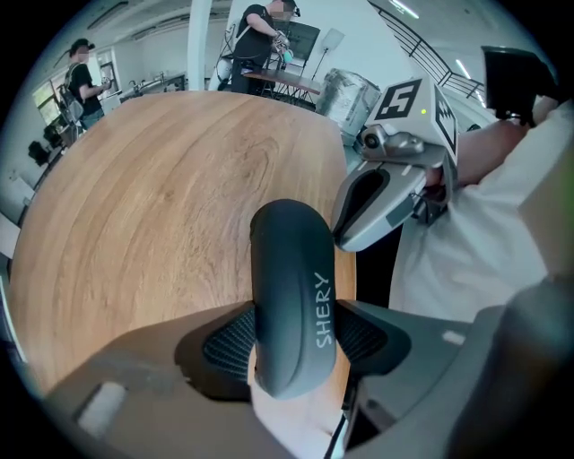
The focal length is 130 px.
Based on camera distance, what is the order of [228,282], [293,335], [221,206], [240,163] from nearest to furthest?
1. [293,335]
2. [228,282]
3. [221,206]
4. [240,163]

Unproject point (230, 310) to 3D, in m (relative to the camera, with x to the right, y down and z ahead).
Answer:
(-0.033, 0.043, 0.065)

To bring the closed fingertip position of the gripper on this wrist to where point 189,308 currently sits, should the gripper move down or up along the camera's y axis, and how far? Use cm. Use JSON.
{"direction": "down", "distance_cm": 2.3}

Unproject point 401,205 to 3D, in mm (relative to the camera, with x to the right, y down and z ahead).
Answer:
(90, -22, 92)

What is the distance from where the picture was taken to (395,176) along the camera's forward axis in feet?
0.32

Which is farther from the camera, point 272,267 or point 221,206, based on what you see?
point 221,206

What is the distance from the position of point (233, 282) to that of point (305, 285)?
0.304ft

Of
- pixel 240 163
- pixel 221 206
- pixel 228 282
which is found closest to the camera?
pixel 228 282

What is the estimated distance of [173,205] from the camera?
0.14 m

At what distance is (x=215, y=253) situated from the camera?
0.452 feet

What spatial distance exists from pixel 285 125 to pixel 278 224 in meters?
0.33

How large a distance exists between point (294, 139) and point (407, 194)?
26.4cm

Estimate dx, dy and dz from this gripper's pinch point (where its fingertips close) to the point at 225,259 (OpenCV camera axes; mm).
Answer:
(-79, -24, 29)

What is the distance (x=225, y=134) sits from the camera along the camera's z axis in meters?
0.21

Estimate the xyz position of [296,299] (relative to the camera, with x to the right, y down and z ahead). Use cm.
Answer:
(0.3, 3.7, 7.1)

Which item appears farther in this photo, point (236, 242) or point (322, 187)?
point (322, 187)

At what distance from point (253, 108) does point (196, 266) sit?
402mm

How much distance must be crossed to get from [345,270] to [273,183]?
16.7cm

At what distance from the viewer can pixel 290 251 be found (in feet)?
0.26

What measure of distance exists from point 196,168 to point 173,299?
0.18 m

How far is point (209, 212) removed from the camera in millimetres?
152

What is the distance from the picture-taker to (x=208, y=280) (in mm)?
125

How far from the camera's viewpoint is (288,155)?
23.4 centimetres

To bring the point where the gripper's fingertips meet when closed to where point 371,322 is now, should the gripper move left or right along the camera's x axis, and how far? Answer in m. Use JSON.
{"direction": "right", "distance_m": 0.030}

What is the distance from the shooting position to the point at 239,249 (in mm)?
148

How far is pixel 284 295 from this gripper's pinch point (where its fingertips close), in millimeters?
44

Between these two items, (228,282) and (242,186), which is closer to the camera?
(228,282)
